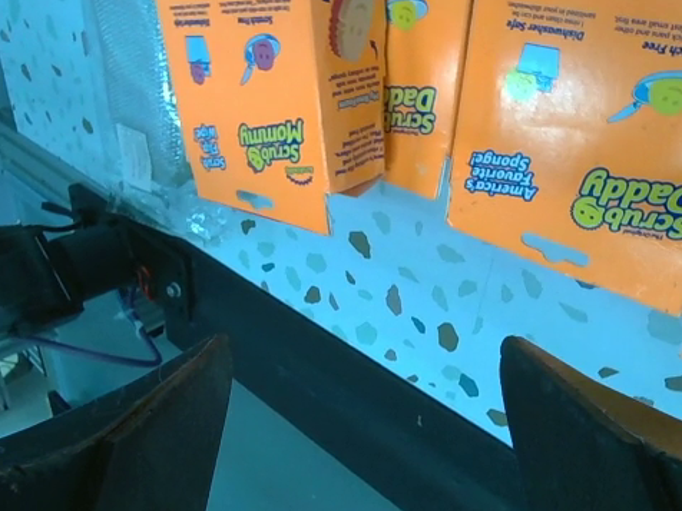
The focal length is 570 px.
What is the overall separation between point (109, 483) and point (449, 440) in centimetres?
30.2

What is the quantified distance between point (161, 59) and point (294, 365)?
23.6cm

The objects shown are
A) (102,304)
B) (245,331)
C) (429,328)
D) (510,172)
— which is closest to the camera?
(510,172)

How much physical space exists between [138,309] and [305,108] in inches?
17.27

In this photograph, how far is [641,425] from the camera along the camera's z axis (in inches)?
3.24

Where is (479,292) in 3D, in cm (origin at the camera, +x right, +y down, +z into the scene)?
(7.4, 2.0, 29.9)

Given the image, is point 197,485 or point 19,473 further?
point 197,485

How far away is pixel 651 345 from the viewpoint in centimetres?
24.4

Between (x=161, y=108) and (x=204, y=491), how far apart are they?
273mm

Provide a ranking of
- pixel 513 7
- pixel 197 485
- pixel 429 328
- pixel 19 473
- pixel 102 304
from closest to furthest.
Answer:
pixel 19 473 < pixel 197 485 < pixel 513 7 < pixel 429 328 < pixel 102 304

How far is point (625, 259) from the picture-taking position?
0.198m

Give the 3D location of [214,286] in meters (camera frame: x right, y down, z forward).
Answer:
(-0.107, 0.027, 0.483)

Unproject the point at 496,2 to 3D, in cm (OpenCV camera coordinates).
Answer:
(5.5, -8.9, 19.9)

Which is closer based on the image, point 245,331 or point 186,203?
point 186,203

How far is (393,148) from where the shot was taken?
251mm

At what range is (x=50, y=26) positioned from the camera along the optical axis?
523 millimetres

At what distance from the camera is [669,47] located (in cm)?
16.7

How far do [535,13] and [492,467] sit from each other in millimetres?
256

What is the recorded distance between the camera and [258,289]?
0.442 m

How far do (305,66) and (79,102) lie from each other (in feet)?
1.320

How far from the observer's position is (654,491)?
0.065 meters

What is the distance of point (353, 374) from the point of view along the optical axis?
15.53 inches

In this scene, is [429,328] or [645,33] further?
[429,328]
